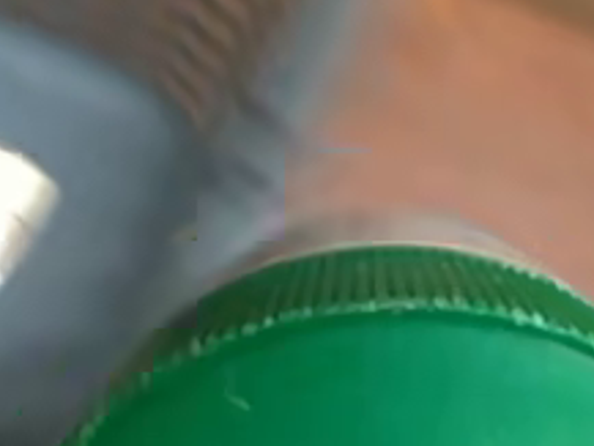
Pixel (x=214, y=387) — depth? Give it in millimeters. 66 mm.
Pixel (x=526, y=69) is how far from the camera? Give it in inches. 23.2 in.
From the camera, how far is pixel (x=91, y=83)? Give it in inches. 19.4 in.
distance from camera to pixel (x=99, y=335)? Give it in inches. 17.8 in.
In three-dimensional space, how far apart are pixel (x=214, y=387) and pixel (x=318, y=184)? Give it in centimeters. 46.9 cm.
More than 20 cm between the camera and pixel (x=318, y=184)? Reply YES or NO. YES.
